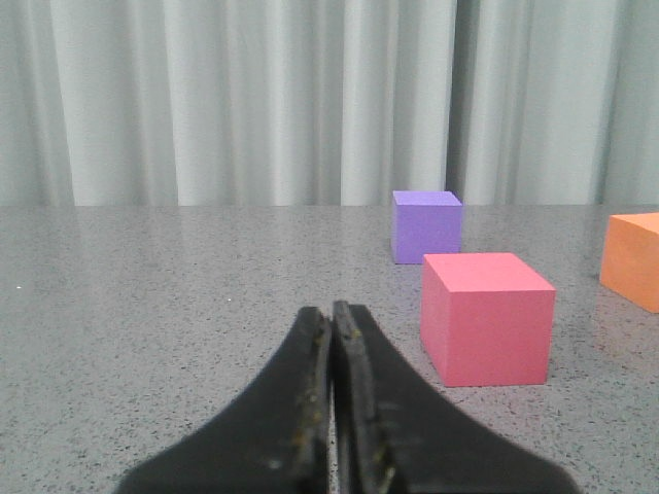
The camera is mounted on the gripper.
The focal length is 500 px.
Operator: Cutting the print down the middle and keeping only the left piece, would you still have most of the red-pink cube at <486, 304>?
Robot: no
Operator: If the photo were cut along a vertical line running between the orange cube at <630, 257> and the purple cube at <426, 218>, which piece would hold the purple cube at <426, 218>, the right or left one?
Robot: left
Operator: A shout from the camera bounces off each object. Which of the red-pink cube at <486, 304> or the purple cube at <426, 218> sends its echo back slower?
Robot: the purple cube
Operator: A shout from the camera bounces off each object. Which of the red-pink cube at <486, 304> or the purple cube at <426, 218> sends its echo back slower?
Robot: the purple cube
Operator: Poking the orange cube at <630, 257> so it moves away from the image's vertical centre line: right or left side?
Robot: left
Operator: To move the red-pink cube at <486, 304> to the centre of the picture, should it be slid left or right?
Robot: left
